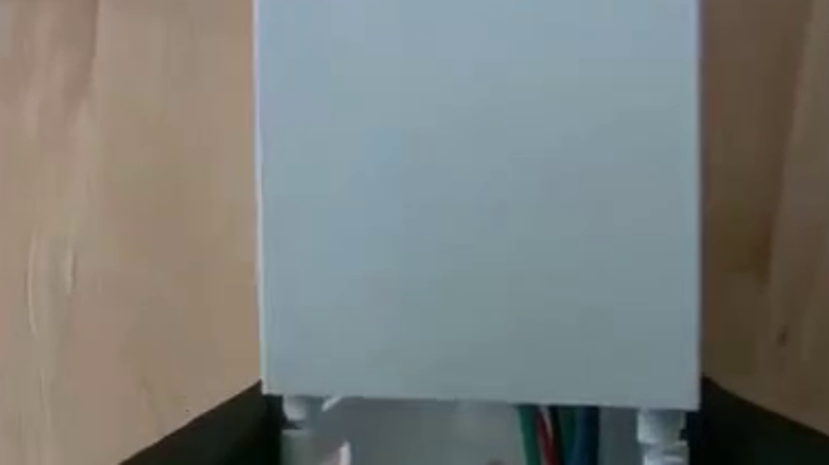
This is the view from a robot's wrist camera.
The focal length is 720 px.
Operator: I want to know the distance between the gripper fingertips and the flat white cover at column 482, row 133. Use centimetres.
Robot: My estimate: 4.6 cm.
